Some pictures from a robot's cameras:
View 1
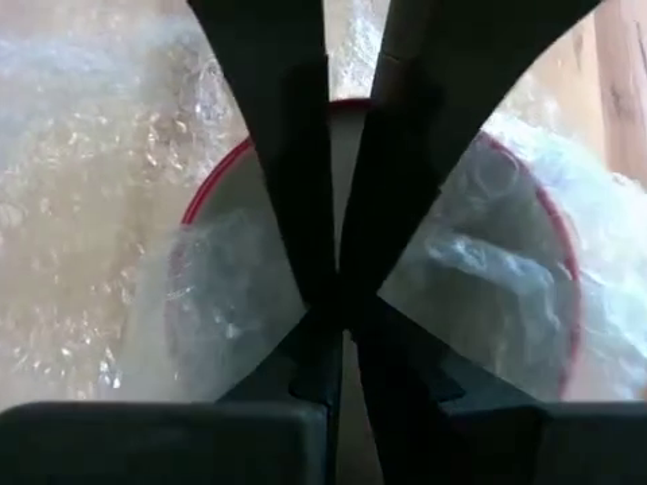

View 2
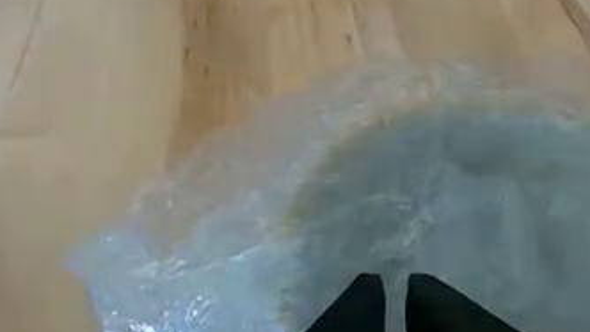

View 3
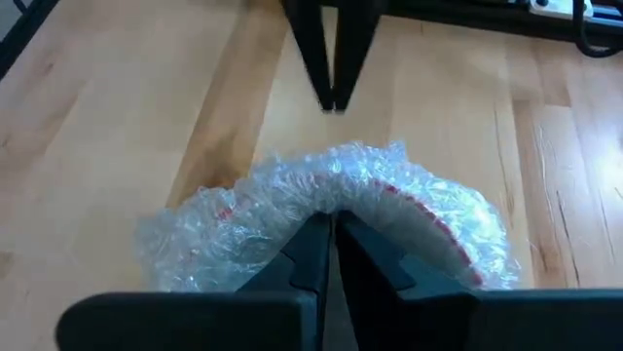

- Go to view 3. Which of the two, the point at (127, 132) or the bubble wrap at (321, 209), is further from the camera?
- The point at (127, 132)
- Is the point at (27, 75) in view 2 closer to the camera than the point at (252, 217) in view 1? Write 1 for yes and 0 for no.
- 0
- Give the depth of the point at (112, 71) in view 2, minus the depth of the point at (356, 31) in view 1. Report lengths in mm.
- 102 millimeters
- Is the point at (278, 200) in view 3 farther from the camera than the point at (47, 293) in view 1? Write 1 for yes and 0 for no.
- 0
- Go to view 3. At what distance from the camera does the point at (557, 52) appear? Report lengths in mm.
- Approx. 251 millimeters
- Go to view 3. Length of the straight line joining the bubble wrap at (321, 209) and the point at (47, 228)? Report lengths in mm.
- Approx. 172 millimeters
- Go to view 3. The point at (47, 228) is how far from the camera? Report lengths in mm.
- Approx. 179 millimeters
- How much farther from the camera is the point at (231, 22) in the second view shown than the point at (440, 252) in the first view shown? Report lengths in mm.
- 201 millimeters
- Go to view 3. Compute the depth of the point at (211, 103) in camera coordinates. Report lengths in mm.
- Approx. 215 millimeters
